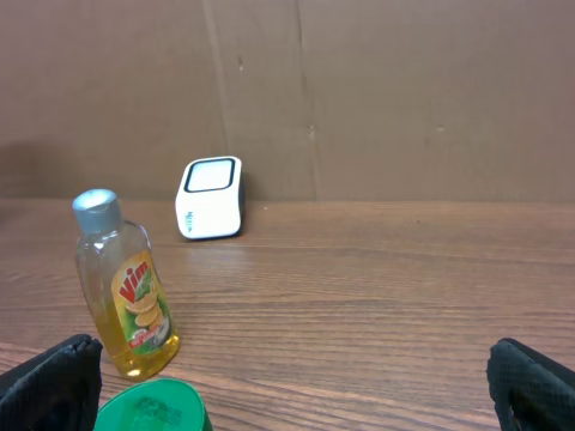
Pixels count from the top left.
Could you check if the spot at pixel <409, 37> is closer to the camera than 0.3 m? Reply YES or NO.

NO

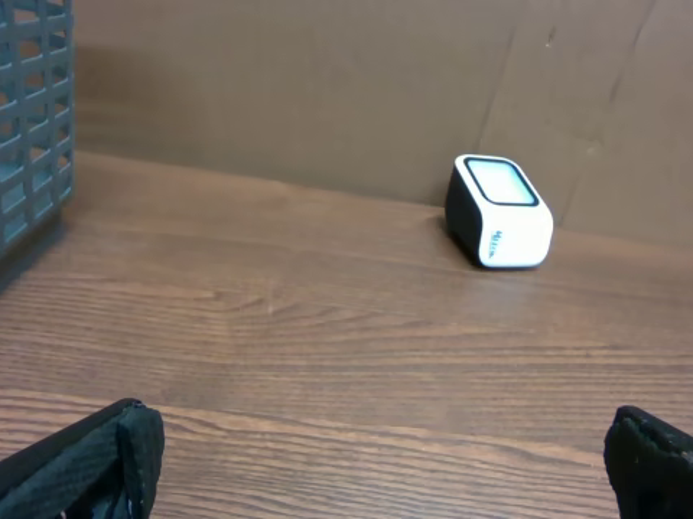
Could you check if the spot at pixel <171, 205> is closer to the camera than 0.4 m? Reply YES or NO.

NO

